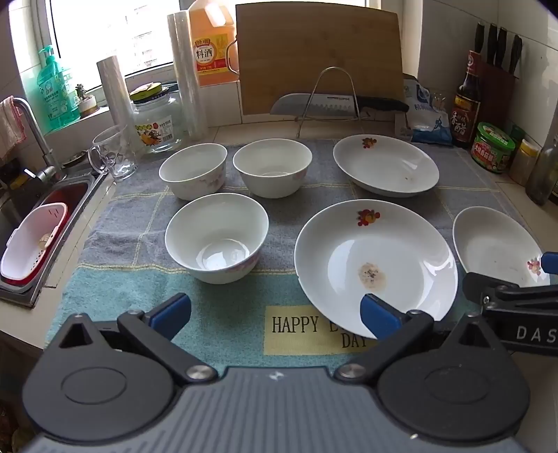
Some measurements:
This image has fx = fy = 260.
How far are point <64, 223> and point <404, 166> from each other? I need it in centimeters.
Approx. 66.2 cm
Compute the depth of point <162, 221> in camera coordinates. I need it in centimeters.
Approx. 35.4 cm
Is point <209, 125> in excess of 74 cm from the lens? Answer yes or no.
No
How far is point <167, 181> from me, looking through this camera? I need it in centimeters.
Approx. 33.7 cm
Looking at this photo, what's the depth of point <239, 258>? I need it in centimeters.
Approx. 29.6 cm
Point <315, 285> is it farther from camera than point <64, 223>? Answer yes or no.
No
